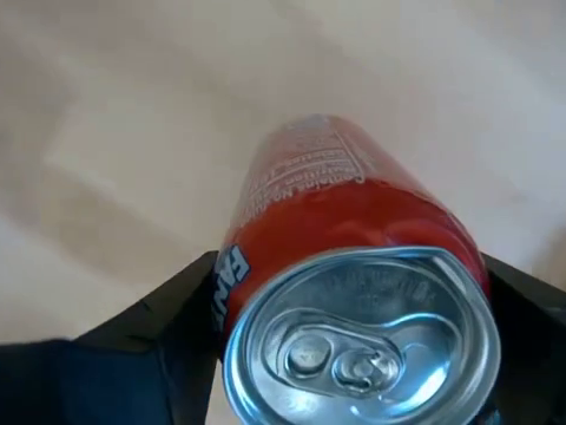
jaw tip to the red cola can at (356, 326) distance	4.1 cm.
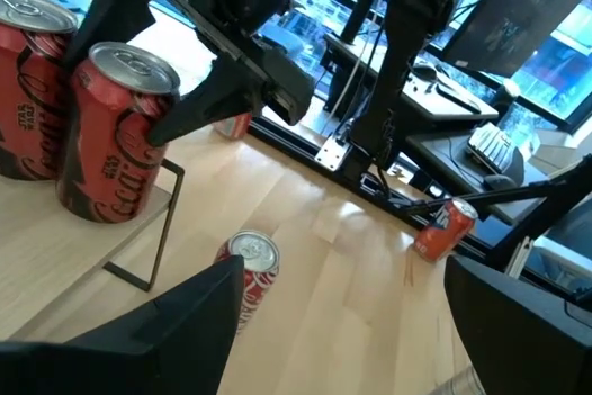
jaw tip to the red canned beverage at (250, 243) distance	26.8 cm.
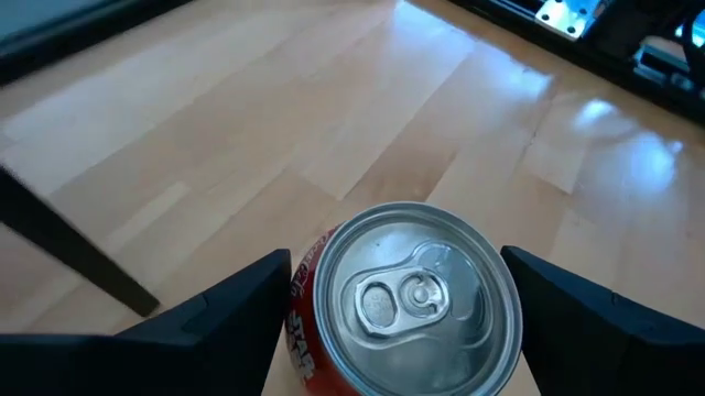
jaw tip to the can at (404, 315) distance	2.8 cm.
